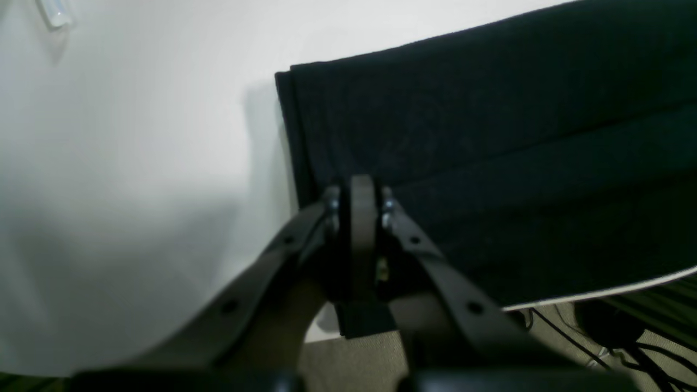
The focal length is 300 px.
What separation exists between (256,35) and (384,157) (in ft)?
0.351

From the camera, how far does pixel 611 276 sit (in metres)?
0.178

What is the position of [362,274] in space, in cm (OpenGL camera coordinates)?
(0.3, -2.6, -10.2)

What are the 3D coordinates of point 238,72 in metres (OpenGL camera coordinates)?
(-0.071, 0.078, -0.181)

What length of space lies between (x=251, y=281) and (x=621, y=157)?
21.0cm

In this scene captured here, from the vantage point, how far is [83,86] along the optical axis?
19.2 cm

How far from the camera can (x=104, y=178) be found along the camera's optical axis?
19.5 centimetres

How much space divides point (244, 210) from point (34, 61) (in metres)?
0.177

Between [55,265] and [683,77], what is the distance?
16.46 inches

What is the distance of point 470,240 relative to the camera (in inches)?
6.52

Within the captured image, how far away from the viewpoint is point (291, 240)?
0.287ft

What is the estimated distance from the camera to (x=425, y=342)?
0.072m

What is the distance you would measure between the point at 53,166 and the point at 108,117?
5.4 centimetres

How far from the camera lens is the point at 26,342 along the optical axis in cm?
20.9

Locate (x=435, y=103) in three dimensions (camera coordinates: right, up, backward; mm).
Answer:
(48, 57, -175)

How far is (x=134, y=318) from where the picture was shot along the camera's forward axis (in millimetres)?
200

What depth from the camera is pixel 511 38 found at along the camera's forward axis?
171 millimetres

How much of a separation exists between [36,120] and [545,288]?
13.67 inches
